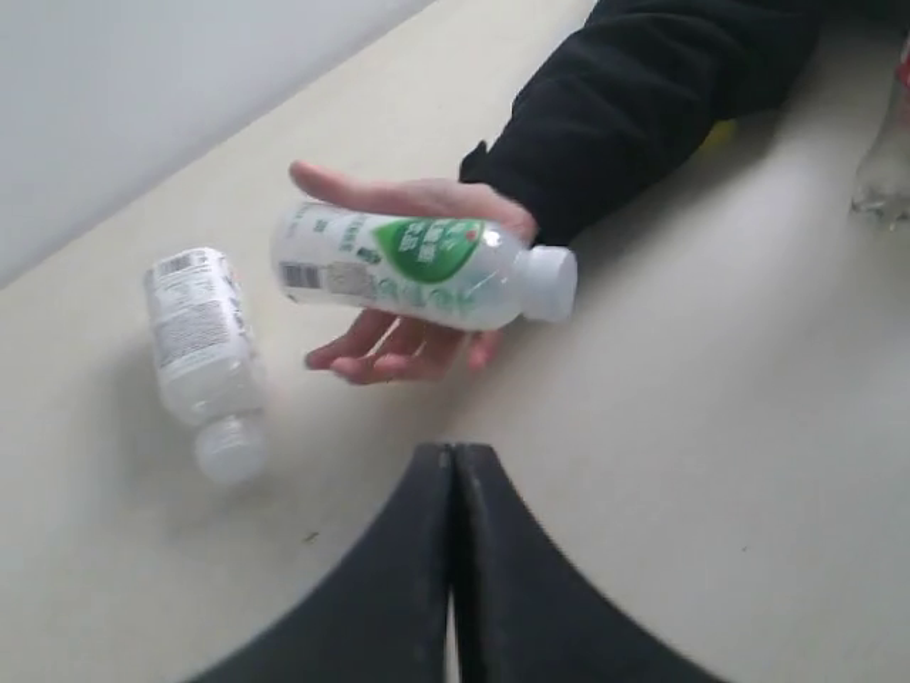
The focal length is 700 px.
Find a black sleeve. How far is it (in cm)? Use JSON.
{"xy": [633, 91], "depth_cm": 47.9}
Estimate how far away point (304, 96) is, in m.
0.743
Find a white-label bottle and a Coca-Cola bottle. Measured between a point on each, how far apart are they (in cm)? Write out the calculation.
White-label bottle: at (462, 273), depth ~ 33.9 cm
Coca-Cola bottle: at (883, 177), depth ~ 51.4 cm
Difference in the image plane ~ 31.8 cm
Depth difference = 51.4 - 33.9 = 17.5 cm
Distance = sqrt(difference in the image plane**2 + depth difference**2) = sqrt(31.8**2 + 17.5**2) = 36.3 cm
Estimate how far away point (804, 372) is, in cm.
45.5
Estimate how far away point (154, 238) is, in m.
0.626
